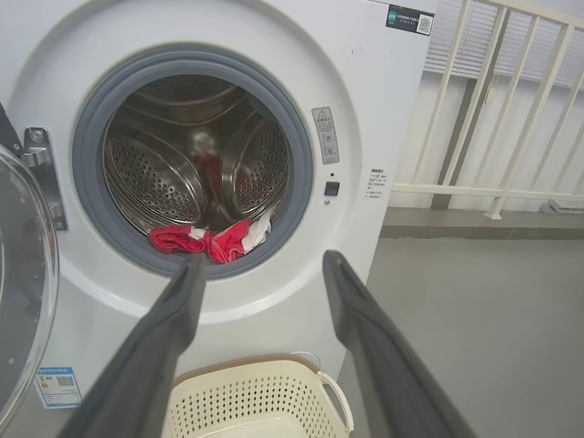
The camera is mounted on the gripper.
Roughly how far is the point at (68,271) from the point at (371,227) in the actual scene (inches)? 18.1in
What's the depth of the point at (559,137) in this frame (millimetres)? 1495mm
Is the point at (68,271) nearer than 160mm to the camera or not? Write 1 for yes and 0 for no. 0
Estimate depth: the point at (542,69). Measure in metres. 1.278m
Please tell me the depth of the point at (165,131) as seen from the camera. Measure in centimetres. 65.1cm
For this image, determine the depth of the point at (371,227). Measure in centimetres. 48.3cm
